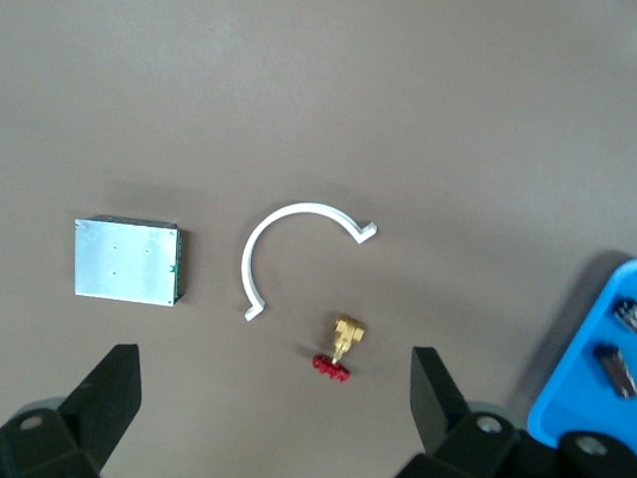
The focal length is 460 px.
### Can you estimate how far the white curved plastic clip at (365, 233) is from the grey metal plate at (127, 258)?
11.6 inches.

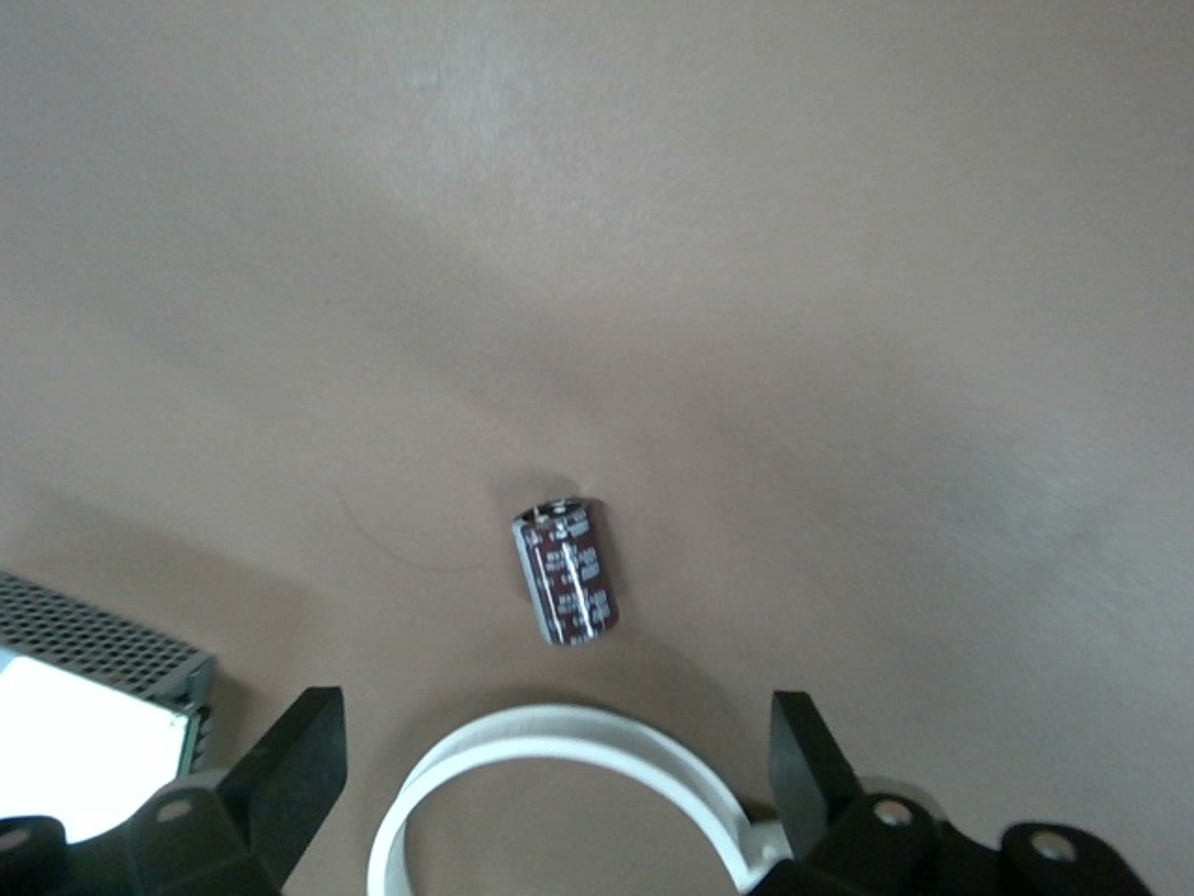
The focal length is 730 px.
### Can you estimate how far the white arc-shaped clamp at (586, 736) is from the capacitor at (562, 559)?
3.1 inches.

